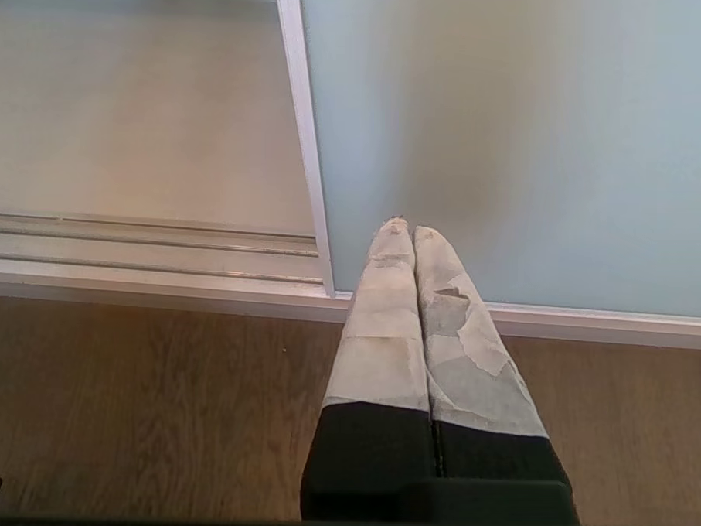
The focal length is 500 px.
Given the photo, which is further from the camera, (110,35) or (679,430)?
(110,35)

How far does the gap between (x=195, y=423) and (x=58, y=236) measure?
0.34 m

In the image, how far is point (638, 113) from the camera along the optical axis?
35.5 centimetres

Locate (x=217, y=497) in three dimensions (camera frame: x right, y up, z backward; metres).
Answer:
(-0.171, -0.302, -0.643)

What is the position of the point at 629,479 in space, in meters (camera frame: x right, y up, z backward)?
(0.370, -0.287, -0.645)

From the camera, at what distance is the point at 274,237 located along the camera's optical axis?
730 millimetres

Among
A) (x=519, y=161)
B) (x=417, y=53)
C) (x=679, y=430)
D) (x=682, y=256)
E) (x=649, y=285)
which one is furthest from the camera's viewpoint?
(x=679, y=430)

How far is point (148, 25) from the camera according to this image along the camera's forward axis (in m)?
0.91

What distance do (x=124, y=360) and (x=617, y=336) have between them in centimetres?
71.1

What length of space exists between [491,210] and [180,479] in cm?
52.0

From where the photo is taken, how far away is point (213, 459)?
66.4cm

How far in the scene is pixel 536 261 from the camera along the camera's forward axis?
22.03 inches

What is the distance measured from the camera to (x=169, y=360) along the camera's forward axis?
72.2 centimetres

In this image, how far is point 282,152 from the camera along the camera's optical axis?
2.588 feet

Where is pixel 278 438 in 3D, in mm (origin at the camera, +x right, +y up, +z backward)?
(-96, -236, -674)

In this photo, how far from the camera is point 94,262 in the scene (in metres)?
0.71

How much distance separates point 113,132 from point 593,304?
2.508 ft

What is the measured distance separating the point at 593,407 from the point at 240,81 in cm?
75.1

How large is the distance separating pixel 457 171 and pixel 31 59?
838 mm

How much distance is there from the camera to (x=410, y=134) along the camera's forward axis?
394 millimetres

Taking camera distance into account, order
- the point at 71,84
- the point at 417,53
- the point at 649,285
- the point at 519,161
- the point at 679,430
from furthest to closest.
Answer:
the point at 71,84 > the point at 679,430 > the point at 649,285 > the point at 519,161 > the point at 417,53

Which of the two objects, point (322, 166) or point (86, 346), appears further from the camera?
point (86, 346)

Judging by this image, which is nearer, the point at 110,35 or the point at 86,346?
the point at 86,346
